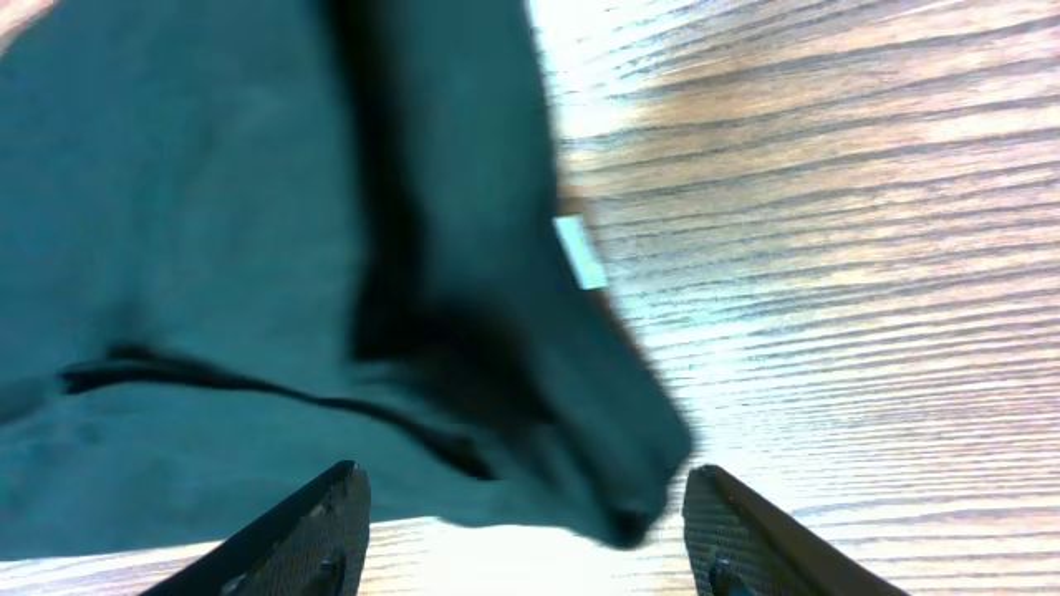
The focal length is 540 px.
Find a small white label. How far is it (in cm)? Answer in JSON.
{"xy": [578, 252], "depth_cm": 17.1}
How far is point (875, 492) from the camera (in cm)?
19.5
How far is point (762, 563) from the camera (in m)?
0.066
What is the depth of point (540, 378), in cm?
18.4
